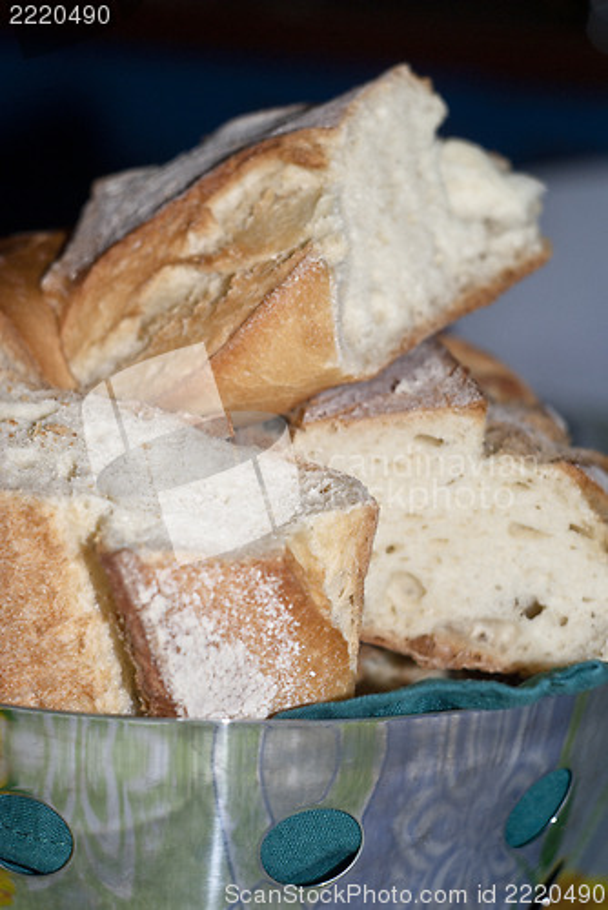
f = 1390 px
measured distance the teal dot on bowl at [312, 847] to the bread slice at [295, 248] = 126 mm
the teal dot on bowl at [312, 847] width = 18 mm
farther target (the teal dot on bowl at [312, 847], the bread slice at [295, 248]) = the bread slice
